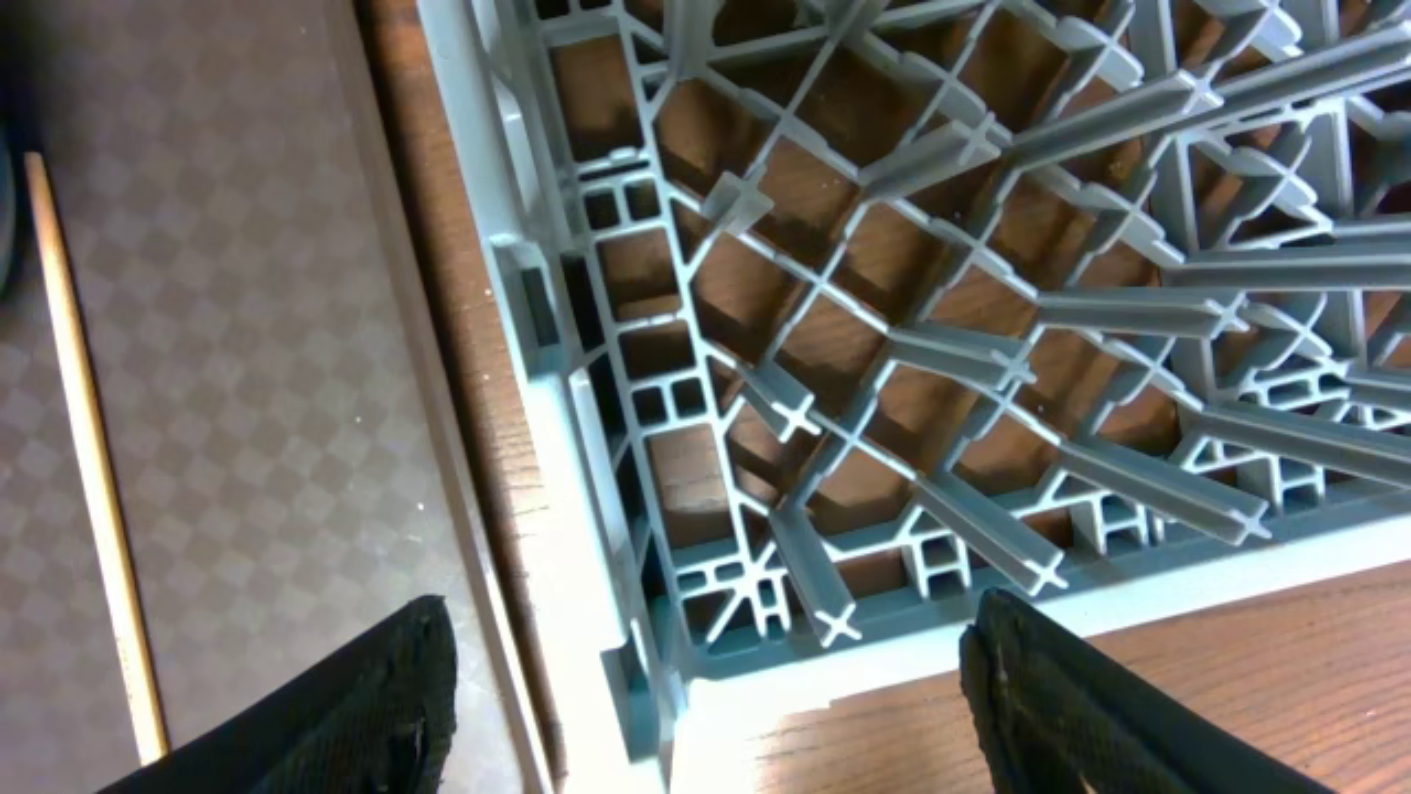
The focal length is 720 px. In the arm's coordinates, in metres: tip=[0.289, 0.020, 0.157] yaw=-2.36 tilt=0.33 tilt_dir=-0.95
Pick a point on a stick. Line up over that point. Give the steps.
Stick: at (80, 395)
Going straight down, the gripper lands at: (676, 444)
Error right in the picture ≈ -0.207 m
Error up in the picture ≈ 0.017 m
Picture right, in the arm's axes = (cos(yaw), sin(yaw)) = (cos(-2.36), sin(-2.36)) = (-0.710, -0.704)
Picture up, in the arm's axes = (-sin(yaw), cos(yaw)) = (0.704, -0.710)
Move = error right × picture right + error up × picture up = -0.207 × (-0.710, -0.704) + 0.017 × (0.704, -0.710) = (0.159, 0.134) m
New position = tip + move = (0.289, 0.020) + (0.159, 0.134) = (0.448, 0.154) m
Distance to move = √(0.159² + 0.134²) = 0.208 m
Lined up to begin with (within 0.02 m)? 0.208 ≥ 0.02, so no
